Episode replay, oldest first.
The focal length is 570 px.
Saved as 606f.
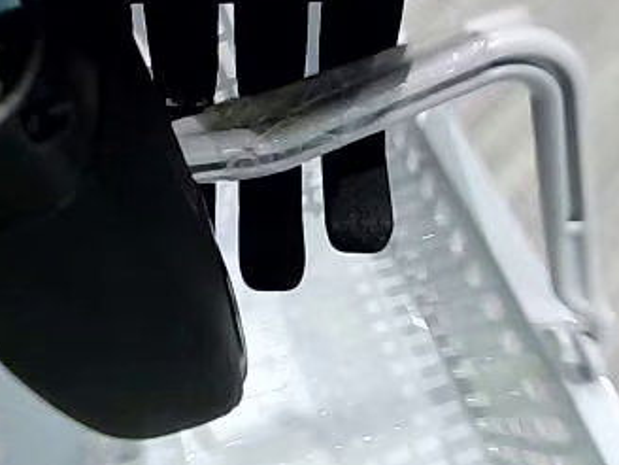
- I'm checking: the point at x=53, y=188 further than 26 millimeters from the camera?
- Yep.
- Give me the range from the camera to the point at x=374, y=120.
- It's 112 millimeters away.
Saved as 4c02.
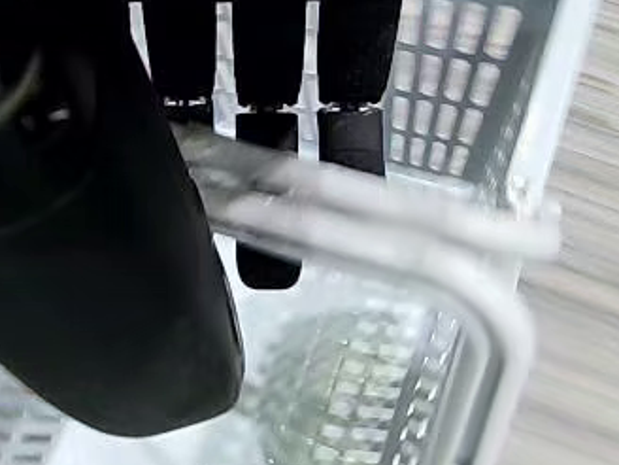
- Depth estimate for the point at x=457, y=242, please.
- 141 millimeters or so.
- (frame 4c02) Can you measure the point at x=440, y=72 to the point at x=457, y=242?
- Approximately 233 millimeters.
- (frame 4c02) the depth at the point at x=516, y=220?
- About 159 millimeters from the camera.
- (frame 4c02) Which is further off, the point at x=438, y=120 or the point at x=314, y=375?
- That would be the point at x=314, y=375.
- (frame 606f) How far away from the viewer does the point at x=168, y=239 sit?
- Around 67 millimeters.
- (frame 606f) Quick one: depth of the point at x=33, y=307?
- The depth is 62 millimeters.
